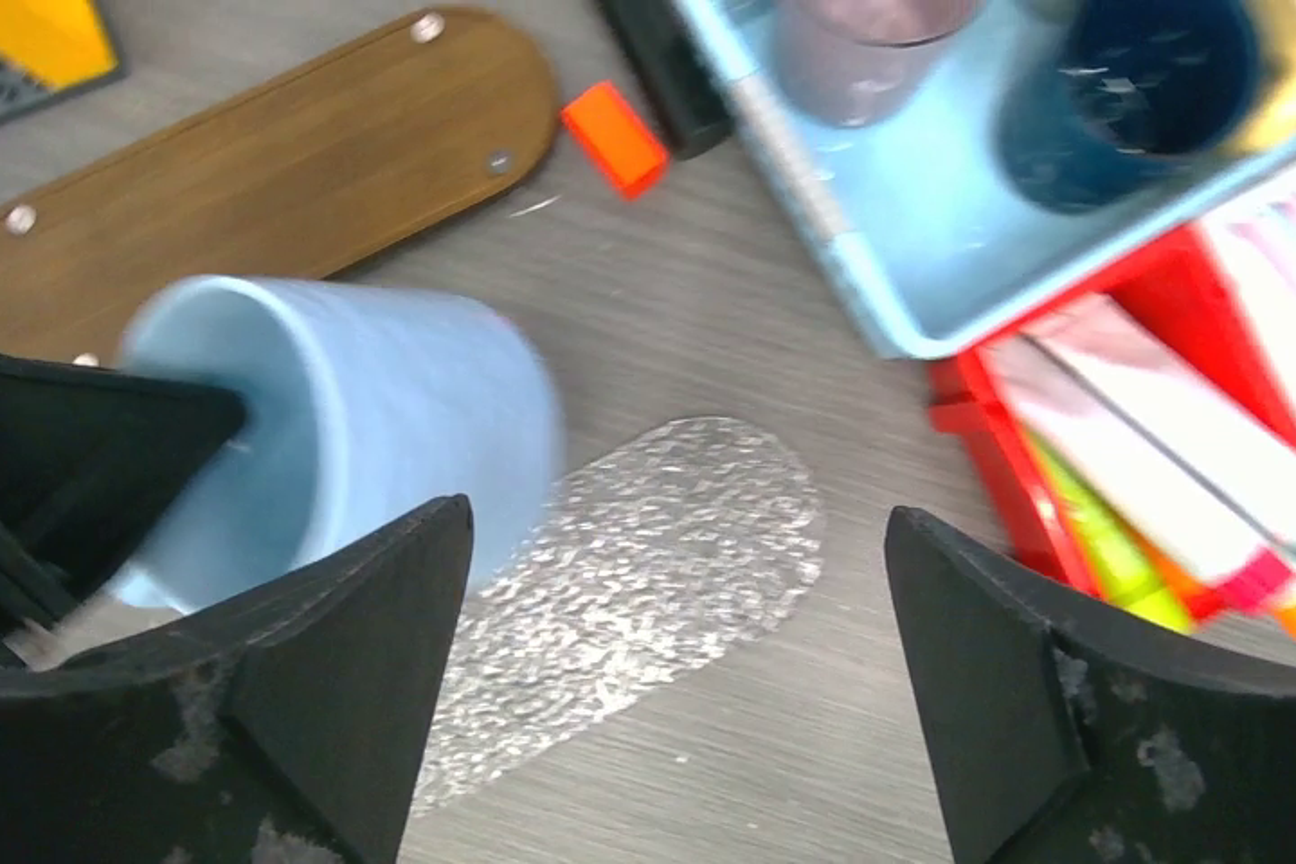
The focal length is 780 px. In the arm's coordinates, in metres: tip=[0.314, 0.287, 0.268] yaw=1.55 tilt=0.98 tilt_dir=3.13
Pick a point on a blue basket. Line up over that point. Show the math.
Blue basket: pixel (929, 270)
Going straight down, the gripper lands at: (684, 513)
Error right in the picture ~ 0.125 m
Error up in the picture ~ 0.126 m
Picture right, in the arm's axes = (cos(yaw), sin(yaw)) = (cos(1.55), sin(1.55)) = (0.021, 1.000)
Picture up, in the arm's axes = (-sin(yaw), cos(yaw)) = (-1.000, 0.021)
Move = error right * picture right + error up * picture up = 0.125 * (0.021, 1.000) + 0.126 * (-1.000, 0.021) = (-0.123, 0.128) m
Goal = tip + move = (0.314, 0.287) + (-0.123, 0.128) = (0.191, 0.415) m
Length of the move = sqrt((-0.123)**2 + 0.128**2) = 0.178 m
Lined up before the move (within 0.02 m)? 0.178 >= 0.02, so no
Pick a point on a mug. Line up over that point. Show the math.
Mug: pixel (371, 414)
Going straight down, the gripper lands at: (684, 513)
Error right in the picture ~ -0.073 m
Error up in the picture ~ 0.024 m
Picture right, in the arm's axes = (cos(yaw), sin(yaw)) = (cos(1.55), sin(1.55)) = (0.021, 1.000)
Picture up, in the arm's axes = (-sin(yaw), cos(yaw)) = (-1.000, 0.021)
Move = error right * picture right + error up * picture up = -0.073 * (0.021, 1.000) + 0.024 * (-1.000, 0.021) = (-0.026, -0.072) m
Goal = tip + move = (0.314, 0.287) + (-0.026, -0.072) = (0.288, 0.215) m
Length of the move = sqrt((-0.026)**2 + (-0.072)**2) = 0.077 m
Lined up before the move (within 0.02 m)? 0.077 >= 0.02, so no
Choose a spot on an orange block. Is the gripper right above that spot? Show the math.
Orange block: pixel (614, 135)
Going straight down, the gripper lands at: (684, 513)
Error right in the picture ~ -0.035 m
Error up in the picture ~ 0.184 m
Picture right, in the arm's axes = (cos(yaw), sin(yaw)) = (cos(1.55), sin(1.55)) = (0.021, 1.000)
Picture up, in the arm's axes = (-sin(yaw), cos(yaw)) = (-1.000, 0.021)
Move = error right * picture right + error up * picture up = -0.035 * (0.021, 1.000) + 0.184 * (-1.000, 0.021) = (-0.185, -0.031) m
Goal = tip + move = (0.314, 0.287) + (-0.185, -0.031) = (0.129, 0.256) m
Length of the move = sqrt((-0.185)**2 + (-0.031)**2) = 0.188 m
Lined up (within 0.02 m)? 0.188 >= 0.02, so no
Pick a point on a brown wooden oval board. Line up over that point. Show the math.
Brown wooden oval board: pixel (265, 180)
Going straight down, the gripper lands at: (684, 513)
Error right in the picture ~ -0.204 m
Error up in the picture ~ 0.160 m
Picture right, in the arm's axes = (cos(yaw), sin(yaw)) = (cos(1.55), sin(1.55)) = (0.021, 1.000)
Picture up, in the arm's axes = (-sin(yaw), cos(yaw)) = (-1.000, 0.021)
Move = error right * picture right + error up * picture up = -0.204 * (0.021, 1.000) + 0.160 * (-1.000, 0.021) = (-0.164, -0.201) m
Goal = tip + move = (0.314, 0.287) + (-0.164, -0.201) = (0.150, 0.086) m
Length of the move = sqrt((-0.164)**2 + (-0.201)**2) = 0.259 m
Lined up before the move (within 0.02 m)? 0.259 >= 0.02, so no
